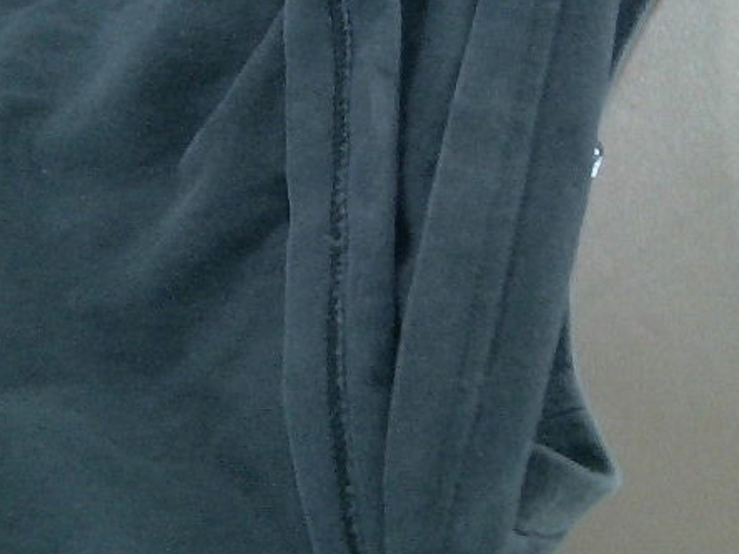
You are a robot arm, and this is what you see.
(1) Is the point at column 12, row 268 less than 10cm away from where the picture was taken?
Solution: No.
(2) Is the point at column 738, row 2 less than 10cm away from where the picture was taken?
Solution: No.
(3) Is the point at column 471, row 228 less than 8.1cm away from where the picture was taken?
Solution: No.
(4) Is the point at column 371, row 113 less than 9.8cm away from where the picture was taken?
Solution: No.
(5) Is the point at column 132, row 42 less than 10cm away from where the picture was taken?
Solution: No.
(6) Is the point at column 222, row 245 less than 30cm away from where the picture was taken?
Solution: Yes.
